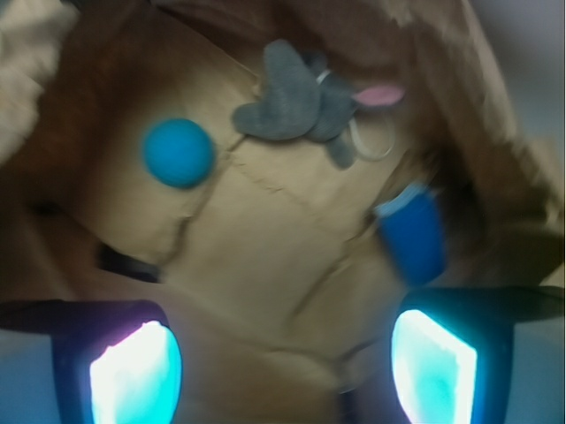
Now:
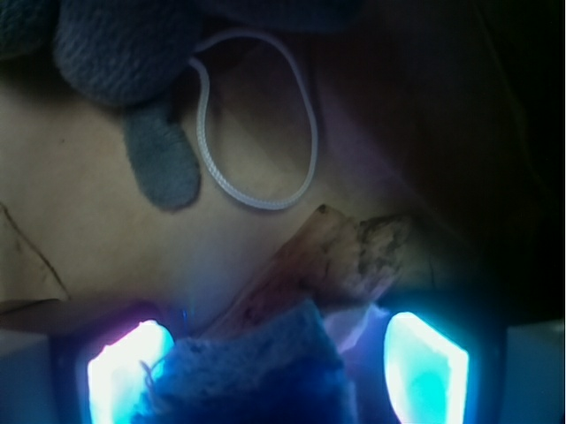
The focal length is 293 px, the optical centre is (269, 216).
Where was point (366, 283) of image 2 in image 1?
[426, 175]
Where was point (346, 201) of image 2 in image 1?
[410, 146]
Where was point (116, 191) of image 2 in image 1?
[323, 169]
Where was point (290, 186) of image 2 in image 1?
[387, 147]
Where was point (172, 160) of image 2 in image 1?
[344, 151]
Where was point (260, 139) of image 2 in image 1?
[371, 133]
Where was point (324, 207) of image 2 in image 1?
[401, 151]
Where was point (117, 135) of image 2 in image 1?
[318, 148]
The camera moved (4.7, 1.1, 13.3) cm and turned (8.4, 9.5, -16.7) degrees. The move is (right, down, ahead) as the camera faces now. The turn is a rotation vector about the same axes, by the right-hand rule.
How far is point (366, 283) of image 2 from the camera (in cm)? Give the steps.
Match in image 1: (426, 175)
Lens distortion: small
Without the rotation = (426, 175) rotated by (-8.4, -9.5, 16.7) degrees = (367, 256)
Parallax in y = 256 - 283 = -27 px
Pixels from centre = 256 - 216 = 40 px
Depth = (focal length · move down - pixels from centre · move ahead) / parallax = (293 · 1.1 - 40 · 13.3) / (-27) = (322.3 - 532) / (-27) = -209.7 / (-27) = 7.8 cm
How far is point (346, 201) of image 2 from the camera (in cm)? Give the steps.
Match in image 1: (410, 146)
Lens distortion: small
Without the rotation = (410, 146) rotated by (-8.4, -9.5, 16.7) degrees = (360, 226)
Parallax in y = 226 - 201 = 25 px
Pixels from centre = 226 - 216 = 10 px
Depth = (focal length · move down - pixels from centre · move ahead) / parallax = (293 · 1.1 - 10 · 13.3) / 25 = (322.3 - 133) / 25 = 189.3 / 25 = 7.6 cm
